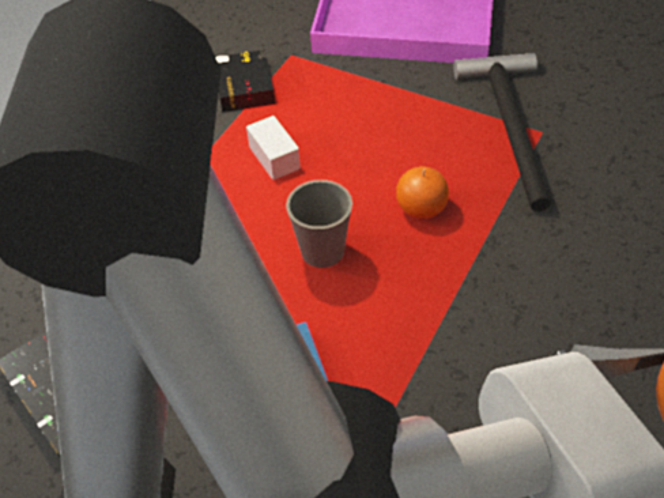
Estimate how far from the lens the block at (274, 147) is.
Answer:
1.089 m
Tell me by how much the surface at (502, 95) is farther from the camera than the surface at (244, 240).
Answer:
0.762 m
In this picture, how far from the camera is the box at (245, 80)?
Answer:
1.188 m
What distance is there between the tray at (404, 10) and the hammer at (510, 116)?
Answer:
0.296 m
Checking: how far is the box at (245, 80) from the surface at (437, 11)?
Answer:
0.333 m
which is deeper the hammer at (510, 116) or the tray at (404, 10)
Answer:
The tray
